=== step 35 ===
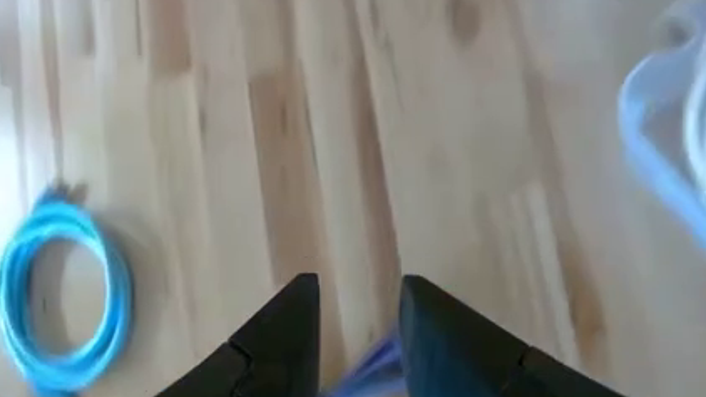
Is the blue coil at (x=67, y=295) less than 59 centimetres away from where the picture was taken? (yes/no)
yes
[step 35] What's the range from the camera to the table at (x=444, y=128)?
34.0 centimetres
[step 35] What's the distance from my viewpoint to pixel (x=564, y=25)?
32.5 centimetres
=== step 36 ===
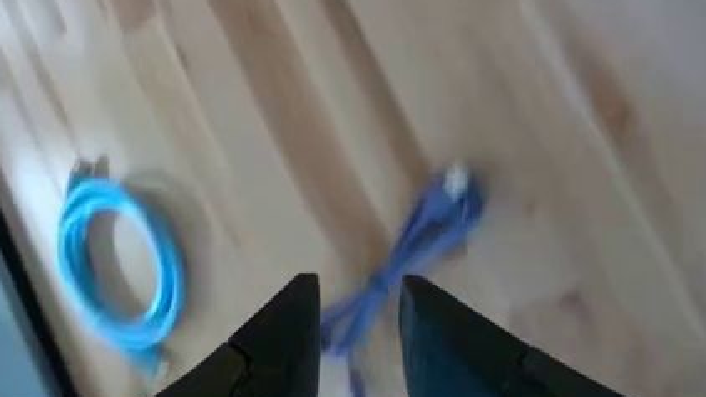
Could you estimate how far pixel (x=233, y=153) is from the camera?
38.4 centimetres
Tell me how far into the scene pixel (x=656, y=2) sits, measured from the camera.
26.7 centimetres
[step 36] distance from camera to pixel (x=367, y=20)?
32.9 centimetres
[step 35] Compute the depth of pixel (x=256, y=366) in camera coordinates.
6.7 centimetres
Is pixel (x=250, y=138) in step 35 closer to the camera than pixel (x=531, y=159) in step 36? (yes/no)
no
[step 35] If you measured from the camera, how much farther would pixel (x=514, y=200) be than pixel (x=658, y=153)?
9.0 centimetres
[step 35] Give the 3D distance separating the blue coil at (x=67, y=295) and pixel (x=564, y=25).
40.5 centimetres
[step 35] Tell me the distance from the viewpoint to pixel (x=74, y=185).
43.0 centimetres
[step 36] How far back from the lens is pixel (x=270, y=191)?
37.5 centimetres
